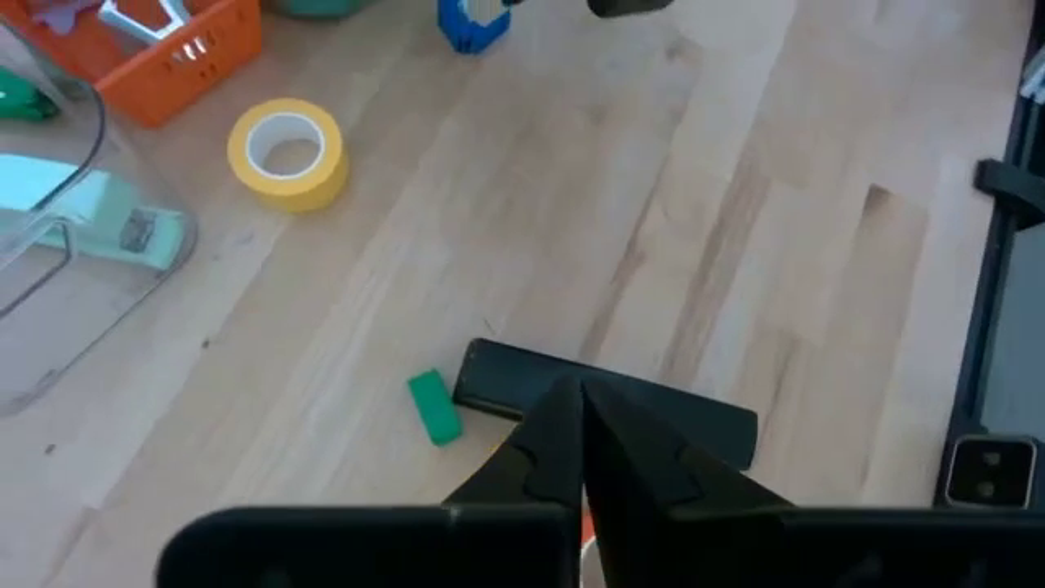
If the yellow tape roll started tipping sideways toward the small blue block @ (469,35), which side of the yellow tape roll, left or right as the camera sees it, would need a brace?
right
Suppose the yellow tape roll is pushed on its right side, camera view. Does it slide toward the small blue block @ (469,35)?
no
